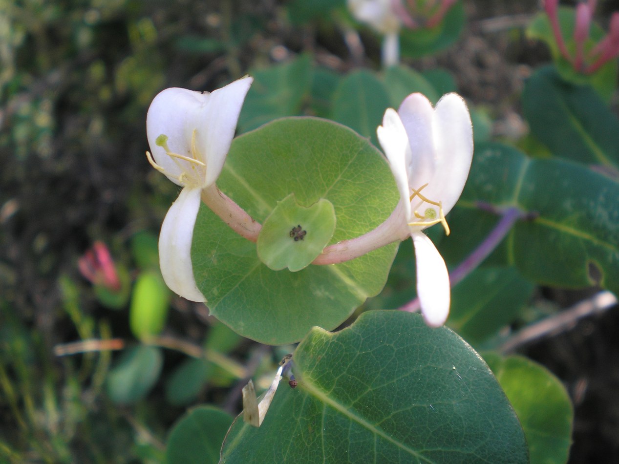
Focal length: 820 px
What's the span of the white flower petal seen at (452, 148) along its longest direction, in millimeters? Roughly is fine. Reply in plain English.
Best guess, 17 mm.
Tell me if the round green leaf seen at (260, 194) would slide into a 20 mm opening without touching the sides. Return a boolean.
False
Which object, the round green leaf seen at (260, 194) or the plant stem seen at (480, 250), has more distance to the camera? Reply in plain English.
That's the plant stem.
